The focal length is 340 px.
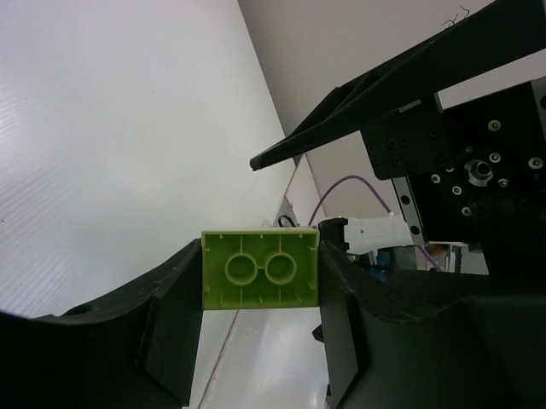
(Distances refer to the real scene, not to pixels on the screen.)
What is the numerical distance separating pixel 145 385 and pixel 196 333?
48 millimetres

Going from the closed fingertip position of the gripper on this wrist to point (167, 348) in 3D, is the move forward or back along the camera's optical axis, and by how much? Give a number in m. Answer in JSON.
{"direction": "back", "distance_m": 0.060}

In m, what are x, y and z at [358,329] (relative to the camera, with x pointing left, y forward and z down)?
(-0.017, 0.069, 0.026)

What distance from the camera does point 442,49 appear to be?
128 mm

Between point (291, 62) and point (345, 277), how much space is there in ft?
2.502

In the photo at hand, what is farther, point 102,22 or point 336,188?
point 336,188

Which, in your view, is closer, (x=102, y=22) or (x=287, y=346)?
(x=102, y=22)

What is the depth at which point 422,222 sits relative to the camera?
200 millimetres

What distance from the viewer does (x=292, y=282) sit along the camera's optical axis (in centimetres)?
13.8

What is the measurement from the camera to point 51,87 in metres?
0.300

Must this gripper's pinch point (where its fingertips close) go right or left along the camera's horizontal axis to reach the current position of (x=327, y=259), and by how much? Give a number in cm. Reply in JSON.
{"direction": "right", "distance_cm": 2.4}

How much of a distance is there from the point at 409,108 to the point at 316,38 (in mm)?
642

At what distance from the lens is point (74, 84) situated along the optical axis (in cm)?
32.1

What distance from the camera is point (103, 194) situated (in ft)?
1.111

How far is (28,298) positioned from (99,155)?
5.78 inches

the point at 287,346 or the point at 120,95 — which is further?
the point at 287,346

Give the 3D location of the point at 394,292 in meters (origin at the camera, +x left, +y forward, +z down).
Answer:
(-0.030, 0.085, 0.022)

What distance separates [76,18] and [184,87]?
163 mm

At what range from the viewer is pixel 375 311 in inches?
2.65

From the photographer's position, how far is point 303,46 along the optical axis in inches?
29.31

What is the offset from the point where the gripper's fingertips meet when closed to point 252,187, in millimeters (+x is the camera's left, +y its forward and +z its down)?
(38, 489, -51)

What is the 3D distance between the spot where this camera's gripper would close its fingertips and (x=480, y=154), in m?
0.117

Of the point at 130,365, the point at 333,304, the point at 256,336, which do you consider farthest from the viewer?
the point at 256,336

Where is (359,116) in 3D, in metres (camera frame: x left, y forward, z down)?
(-0.036, 0.143, -0.038)

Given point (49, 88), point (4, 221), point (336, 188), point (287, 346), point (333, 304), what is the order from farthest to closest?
point (336, 188) → point (287, 346) → point (49, 88) → point (4, 221) → point (333, 304)

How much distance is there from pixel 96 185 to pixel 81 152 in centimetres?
3.4

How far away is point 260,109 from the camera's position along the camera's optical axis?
70.8 cm
